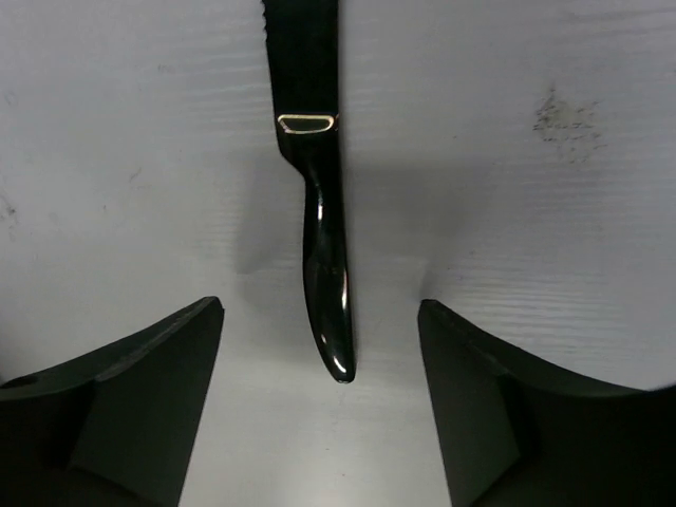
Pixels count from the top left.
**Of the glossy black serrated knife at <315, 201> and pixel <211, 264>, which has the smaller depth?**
The glossy black serrated knife at <315, 201>.

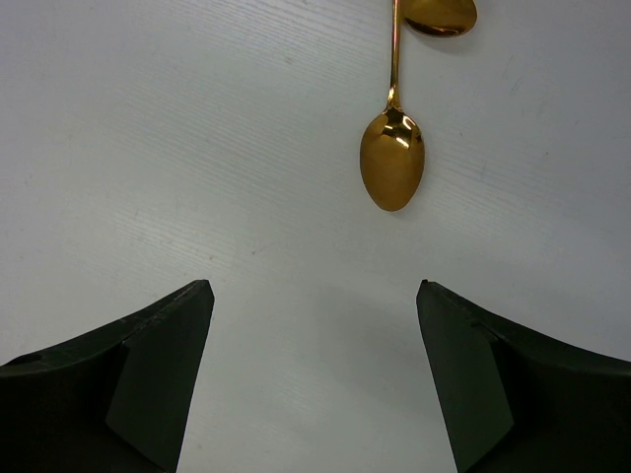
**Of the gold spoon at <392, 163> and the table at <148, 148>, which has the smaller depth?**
The gold spoon.

